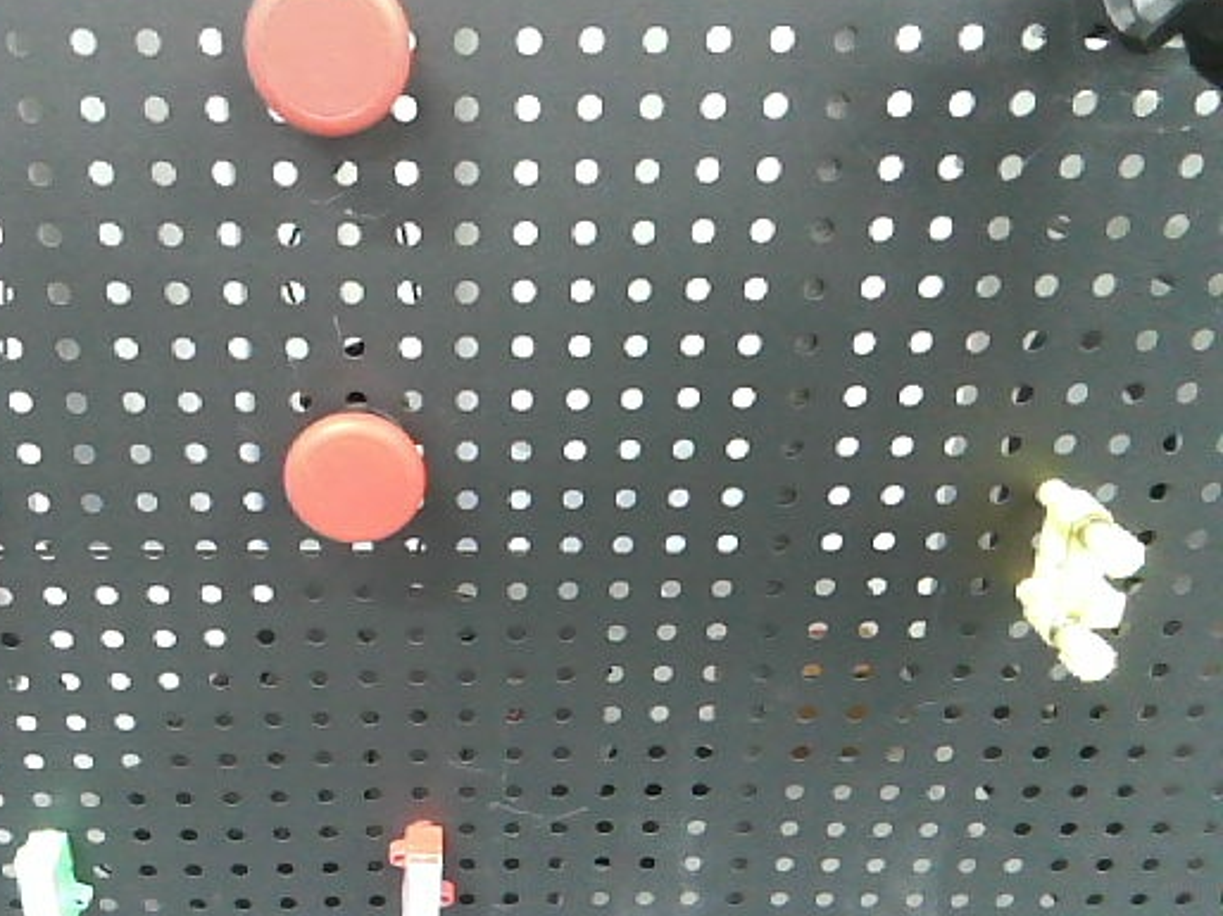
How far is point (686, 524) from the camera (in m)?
0.35
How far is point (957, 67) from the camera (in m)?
0.30
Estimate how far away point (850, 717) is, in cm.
38.6
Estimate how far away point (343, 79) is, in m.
0.28
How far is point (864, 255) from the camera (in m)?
0.32
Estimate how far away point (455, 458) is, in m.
0.34
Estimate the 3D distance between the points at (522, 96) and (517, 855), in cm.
24.9
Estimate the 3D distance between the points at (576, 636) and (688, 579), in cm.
3.9
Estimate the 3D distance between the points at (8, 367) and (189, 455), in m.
0.06
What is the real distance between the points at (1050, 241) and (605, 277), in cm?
12.1
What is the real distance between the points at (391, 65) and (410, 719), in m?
0.20
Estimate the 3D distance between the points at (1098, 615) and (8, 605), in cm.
31.9
